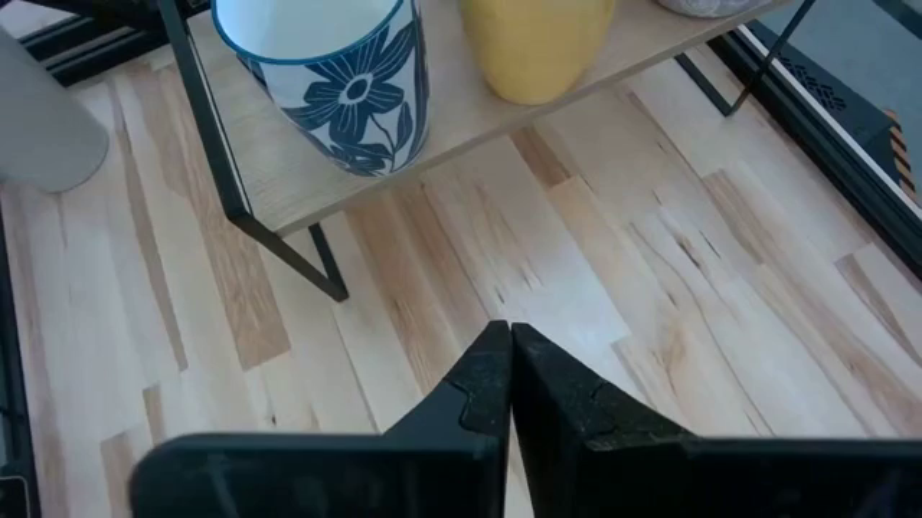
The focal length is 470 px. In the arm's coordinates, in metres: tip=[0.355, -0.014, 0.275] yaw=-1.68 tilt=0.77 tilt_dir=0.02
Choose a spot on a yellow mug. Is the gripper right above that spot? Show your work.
Yellow mug: pixel (540, 35)
Where the gripper would land: (526, 424)
Offset right in the image ≈ 0.017 m
Offset up in the image ≈ 0.168 m
Image right, in the arm's axes = (cos(yaw), sin(yaw)) = (cos(-1.68), sin(-1.68)) = (-0.109, -0.994)
Image up, in the arm's axes = (-sin(yaw), cos(yaw)) = (0.994, -0.109)
Move = offset right × image right + offset up × image up = 0.017 × (-0.109, -0.994) + 0.168 × (0.994, -0.109) = (0.165, -0.035) m
Target = tip + move = (0.355, -0.014) + (0.165, -0.035) = (0.520, -0.049) m
Length of the move = √(0.165² + (-0.035)²) = 0.169 m
Lined up (within 0.02 m)? 0.169 ≥ 0.02, so no
